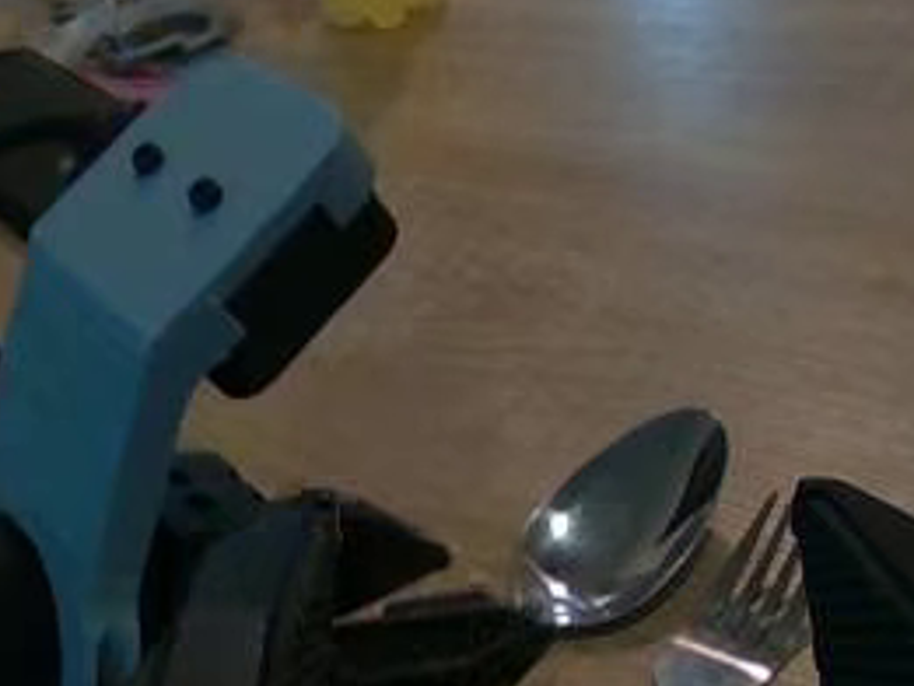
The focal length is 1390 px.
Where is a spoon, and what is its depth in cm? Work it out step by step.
Pixel: (618, 530)
Endpoints: (578, 473), (682, 577)
Size in pixels = sqrt((682 - 578)**2 + (577 - 473)**2) = 147 px
Physical size ~ 3.4 cm
Distance = focal length * physical size / size in pixels = 1390 * 3.4 / 147 = 32.1 cm
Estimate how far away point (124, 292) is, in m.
0.207
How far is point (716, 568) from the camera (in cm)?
30.3
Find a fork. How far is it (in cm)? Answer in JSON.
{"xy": [712, 670], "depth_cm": 27.7}
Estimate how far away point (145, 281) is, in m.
0.207
